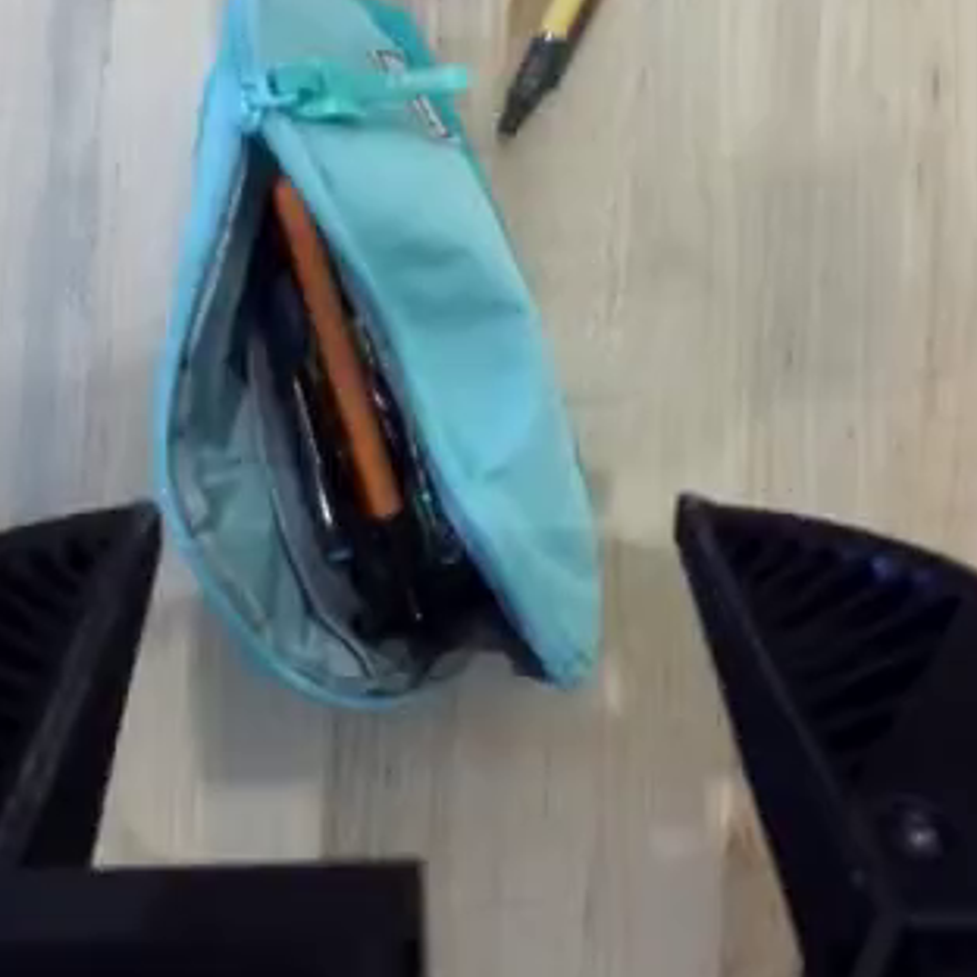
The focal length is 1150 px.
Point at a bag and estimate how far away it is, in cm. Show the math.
Position in the image: (333, 120)
Opposite edges: (156, 394), (530, 300)
Size in pixels = √((530 − 156)² + (394 − 300)²) = 386 px
Physical size ≈ 10.8 cm
Distance = focal length × physical size / size in pixels = 1150 × 10.8 / 386 = 32.2 cm
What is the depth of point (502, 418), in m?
0.317
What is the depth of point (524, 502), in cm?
31.4
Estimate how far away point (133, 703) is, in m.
0.393
